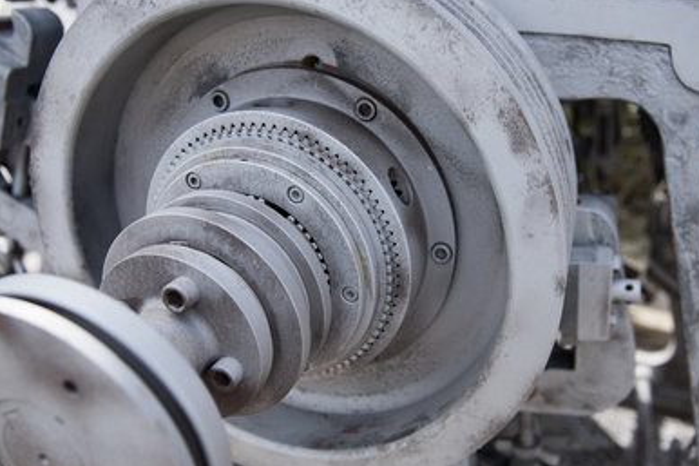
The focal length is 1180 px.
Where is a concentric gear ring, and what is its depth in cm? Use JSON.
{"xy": [317, 160], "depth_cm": 67.5}
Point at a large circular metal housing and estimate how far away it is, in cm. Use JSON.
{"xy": [71, 425], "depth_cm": 57.8}
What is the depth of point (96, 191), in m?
0.791
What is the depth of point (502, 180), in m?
0.644
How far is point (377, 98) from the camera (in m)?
0.701
